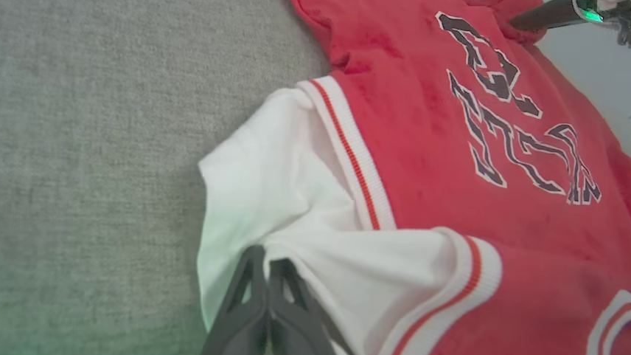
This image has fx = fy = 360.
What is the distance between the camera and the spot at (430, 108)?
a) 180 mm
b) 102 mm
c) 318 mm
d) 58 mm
a
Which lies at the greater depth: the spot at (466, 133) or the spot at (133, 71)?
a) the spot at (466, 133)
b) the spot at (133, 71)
a
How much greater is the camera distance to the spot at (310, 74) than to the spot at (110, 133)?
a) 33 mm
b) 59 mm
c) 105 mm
b
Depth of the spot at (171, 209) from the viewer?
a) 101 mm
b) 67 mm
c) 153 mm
a
